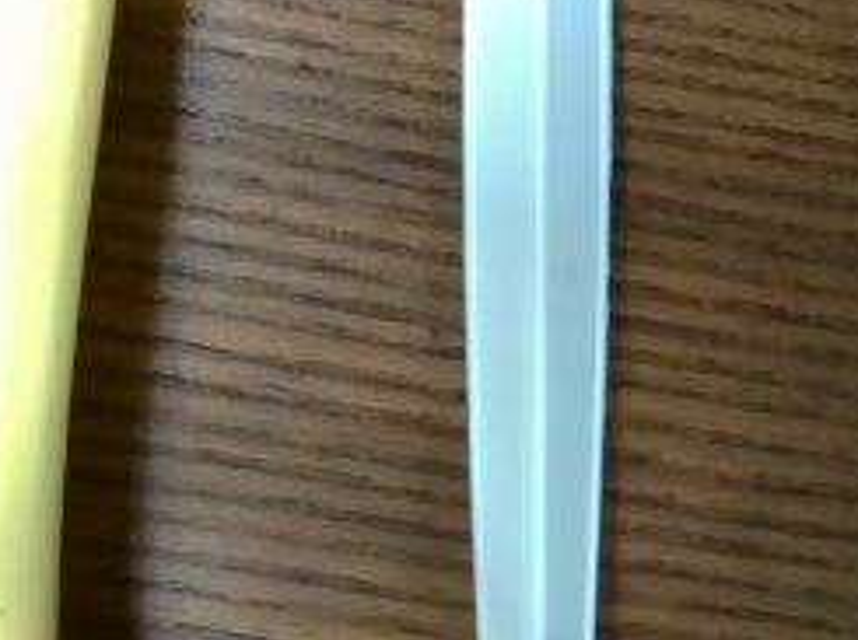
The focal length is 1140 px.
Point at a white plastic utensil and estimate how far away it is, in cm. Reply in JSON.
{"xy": [534, 8], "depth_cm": 8.7}
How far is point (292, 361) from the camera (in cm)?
9.2
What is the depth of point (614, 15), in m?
0.09
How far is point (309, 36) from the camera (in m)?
0.09
